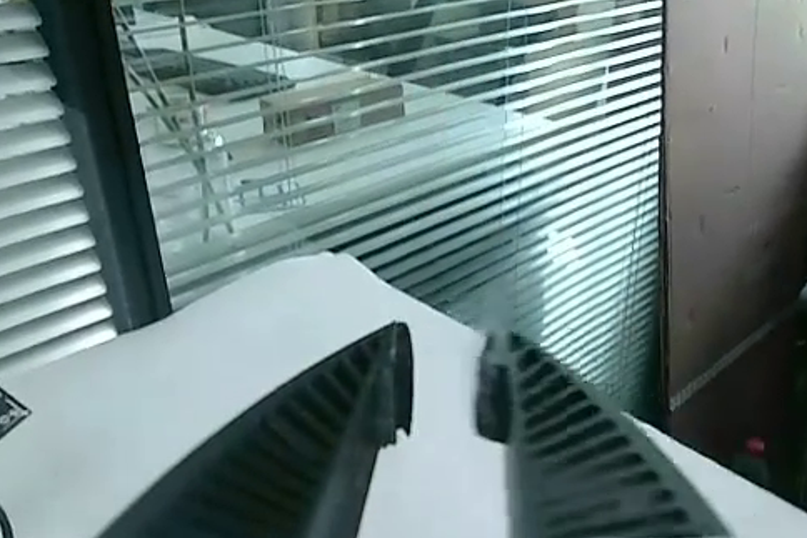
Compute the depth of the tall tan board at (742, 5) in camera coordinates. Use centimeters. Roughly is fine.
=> Its depth is about 109 cm.
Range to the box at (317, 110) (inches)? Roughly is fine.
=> That's 29 in.
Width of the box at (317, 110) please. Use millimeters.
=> 56 mm or so.
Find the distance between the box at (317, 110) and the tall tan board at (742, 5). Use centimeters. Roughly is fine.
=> Estimated: 69 cm.
